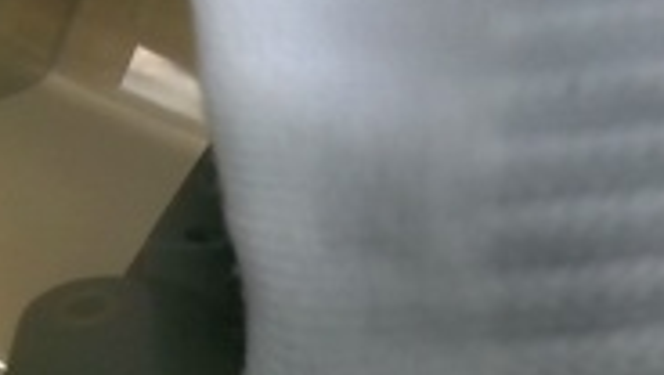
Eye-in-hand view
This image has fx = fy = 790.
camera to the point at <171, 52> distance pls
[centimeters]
Around 16.5 centimeters
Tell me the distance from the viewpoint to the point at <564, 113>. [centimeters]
Around 5.7 centimeters
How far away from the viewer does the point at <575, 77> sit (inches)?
Around 2.2 inches
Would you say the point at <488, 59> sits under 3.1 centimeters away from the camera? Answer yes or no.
No
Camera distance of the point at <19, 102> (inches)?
Around 6.5 inches
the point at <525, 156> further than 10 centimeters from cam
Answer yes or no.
No
